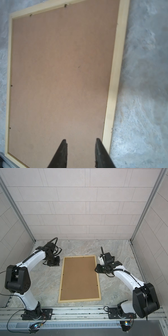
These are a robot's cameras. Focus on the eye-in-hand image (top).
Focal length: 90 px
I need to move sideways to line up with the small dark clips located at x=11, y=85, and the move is 0.232 m left.
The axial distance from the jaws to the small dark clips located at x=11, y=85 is 0.231 m.
